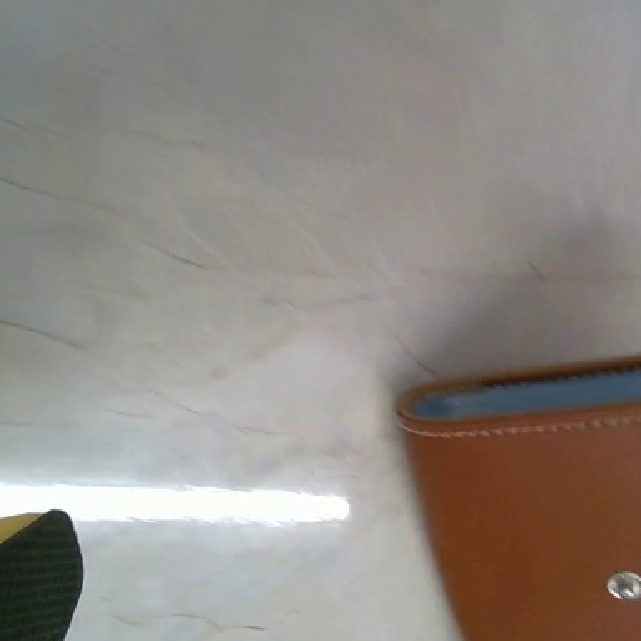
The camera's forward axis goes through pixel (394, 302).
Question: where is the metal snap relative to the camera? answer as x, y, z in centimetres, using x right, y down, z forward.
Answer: (5.6, 6.8, 15.7)

